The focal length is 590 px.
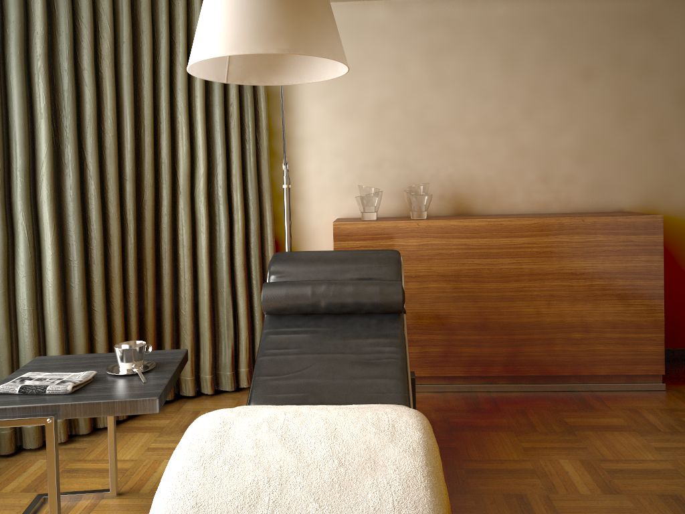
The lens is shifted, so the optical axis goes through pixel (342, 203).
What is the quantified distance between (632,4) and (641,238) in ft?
4.53

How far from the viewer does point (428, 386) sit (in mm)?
3081

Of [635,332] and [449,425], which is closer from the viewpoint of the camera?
[449,425]

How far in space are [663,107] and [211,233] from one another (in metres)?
2.64

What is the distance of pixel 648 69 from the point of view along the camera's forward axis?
3389 mm

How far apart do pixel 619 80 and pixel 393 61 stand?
1.30 meters

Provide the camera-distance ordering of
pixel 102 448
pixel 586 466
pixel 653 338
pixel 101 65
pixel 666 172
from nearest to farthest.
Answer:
pixel 586 466, pixel 102 448, pixel 101 65, pixel 653 338, pixel 666 172

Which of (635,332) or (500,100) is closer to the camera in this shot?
(635,332)

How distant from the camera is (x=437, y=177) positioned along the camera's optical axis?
347 cm

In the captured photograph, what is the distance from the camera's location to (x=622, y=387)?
3.03 metres

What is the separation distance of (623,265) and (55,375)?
260 cm

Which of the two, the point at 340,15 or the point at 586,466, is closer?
the point at 586,466

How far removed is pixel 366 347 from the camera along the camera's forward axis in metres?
2.24

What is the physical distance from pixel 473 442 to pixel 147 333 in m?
1.61

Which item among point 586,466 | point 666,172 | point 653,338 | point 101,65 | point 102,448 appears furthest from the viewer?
point 666,172

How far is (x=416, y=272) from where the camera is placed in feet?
10.0

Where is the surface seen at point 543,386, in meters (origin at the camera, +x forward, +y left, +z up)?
(3.05, -1.04, -0.94)

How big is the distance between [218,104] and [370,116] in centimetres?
90

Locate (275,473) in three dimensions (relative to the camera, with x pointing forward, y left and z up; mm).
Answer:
(1270, 144, -579)

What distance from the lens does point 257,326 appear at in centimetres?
322

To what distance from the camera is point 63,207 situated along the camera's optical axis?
2.59 meters

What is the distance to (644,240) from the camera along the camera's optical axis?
2986mm

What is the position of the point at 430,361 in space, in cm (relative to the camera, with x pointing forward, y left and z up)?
(306, -46, -82)
